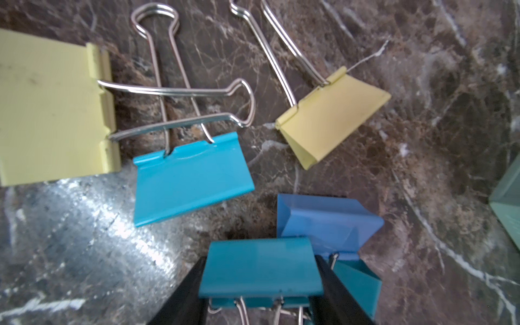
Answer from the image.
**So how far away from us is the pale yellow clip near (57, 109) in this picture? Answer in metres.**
0.070

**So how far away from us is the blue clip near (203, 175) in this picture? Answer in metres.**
0.084

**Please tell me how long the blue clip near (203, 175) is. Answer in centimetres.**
5.0

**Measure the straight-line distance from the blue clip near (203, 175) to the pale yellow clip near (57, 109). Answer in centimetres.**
5.9

